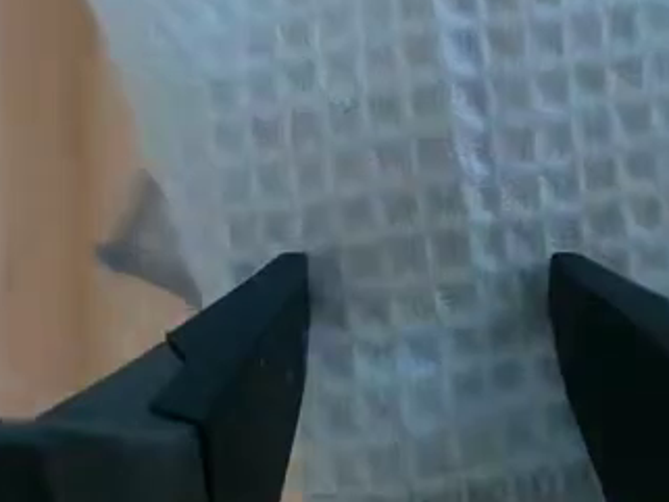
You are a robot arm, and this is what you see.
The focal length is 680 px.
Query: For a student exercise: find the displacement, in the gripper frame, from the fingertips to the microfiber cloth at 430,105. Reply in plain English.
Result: The gripper-frame move from the fingertips to the microfiber cloth at 430,105 is 0.0 inches left, 1.1 inches up and 0.3 inches forward.
